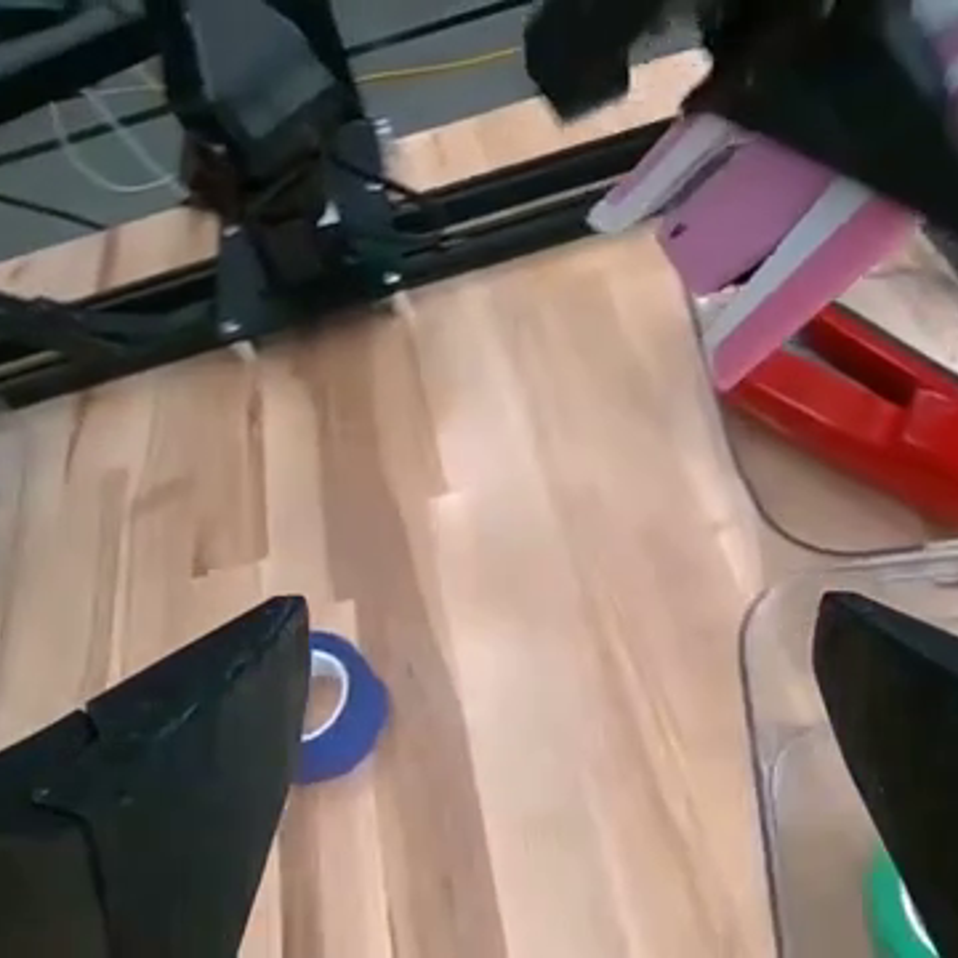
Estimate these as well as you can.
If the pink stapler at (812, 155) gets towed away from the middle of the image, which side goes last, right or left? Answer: Left.
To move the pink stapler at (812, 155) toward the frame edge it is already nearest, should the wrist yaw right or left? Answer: Left.
